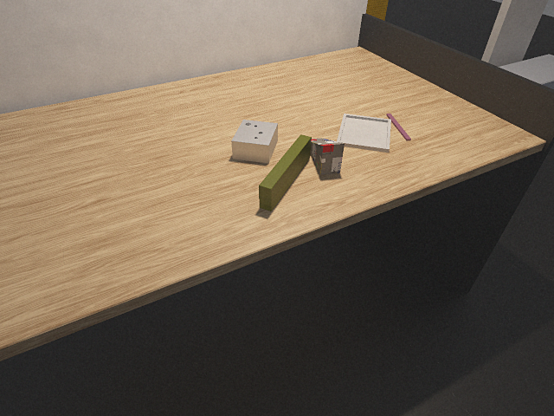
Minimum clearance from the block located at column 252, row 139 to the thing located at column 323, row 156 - 6.9 centimetres
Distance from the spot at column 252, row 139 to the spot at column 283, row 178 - 15.9 centimetres
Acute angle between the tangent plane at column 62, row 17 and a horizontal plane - 90 deg
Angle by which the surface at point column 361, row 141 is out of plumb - 83 deg
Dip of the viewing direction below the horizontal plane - 42 deg
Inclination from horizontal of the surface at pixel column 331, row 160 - 90 deg
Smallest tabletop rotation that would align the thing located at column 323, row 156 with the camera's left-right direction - 79 deg
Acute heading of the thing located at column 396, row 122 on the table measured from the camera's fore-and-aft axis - 10 deg
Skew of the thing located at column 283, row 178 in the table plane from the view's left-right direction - 65 deg
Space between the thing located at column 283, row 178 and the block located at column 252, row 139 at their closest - 5.2 centimetres
